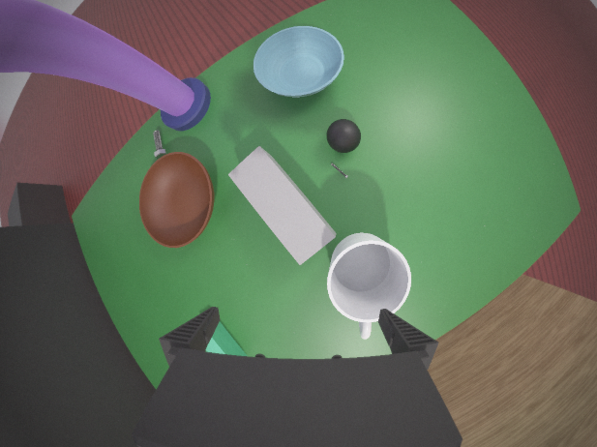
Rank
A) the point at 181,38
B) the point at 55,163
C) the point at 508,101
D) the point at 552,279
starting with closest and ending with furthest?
1. the point at 508,101
2. the point at 552,279
3. the point at 181,38
4. the point at 55,163

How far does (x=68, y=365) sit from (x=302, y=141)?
0.59m

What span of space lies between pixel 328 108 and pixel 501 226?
302 mm

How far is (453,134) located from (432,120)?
0.04m

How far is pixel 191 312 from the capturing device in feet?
1.17

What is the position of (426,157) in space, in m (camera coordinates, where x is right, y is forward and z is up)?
(0.170, 0.290, 0.088)

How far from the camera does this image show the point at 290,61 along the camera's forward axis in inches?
12.23

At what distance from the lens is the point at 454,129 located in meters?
0.28

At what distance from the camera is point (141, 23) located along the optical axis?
4.090ft

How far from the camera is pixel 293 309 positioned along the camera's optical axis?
1.074ft

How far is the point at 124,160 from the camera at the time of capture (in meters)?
0.37

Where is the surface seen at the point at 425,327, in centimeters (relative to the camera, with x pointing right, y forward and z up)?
(18.0, 29.7, -14.7)

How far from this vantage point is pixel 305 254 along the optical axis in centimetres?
26.8

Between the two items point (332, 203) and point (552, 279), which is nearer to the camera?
point (332, 203)

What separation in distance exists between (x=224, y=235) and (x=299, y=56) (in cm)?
28.6

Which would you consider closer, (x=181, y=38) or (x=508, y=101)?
(x=508, y=101)

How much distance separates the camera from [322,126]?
31.2 cm
